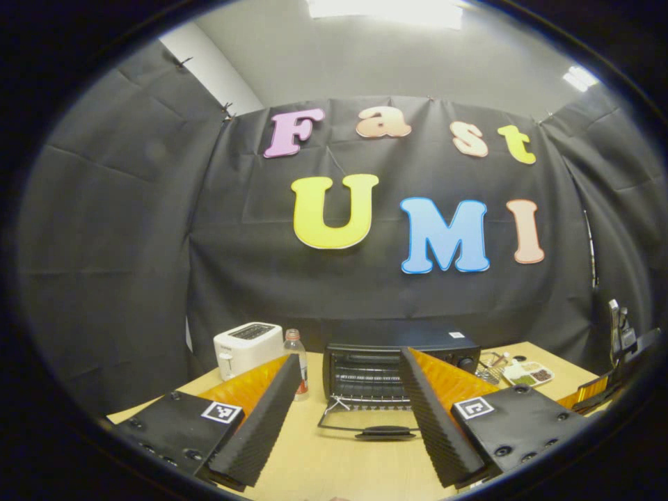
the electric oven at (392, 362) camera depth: 53.9 cm
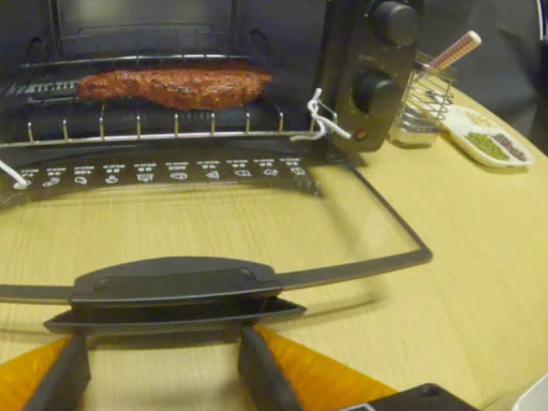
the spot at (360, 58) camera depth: 20.4 cm
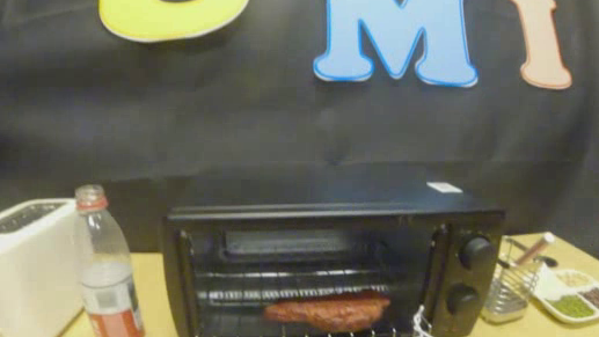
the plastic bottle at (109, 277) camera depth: 30.4 cm
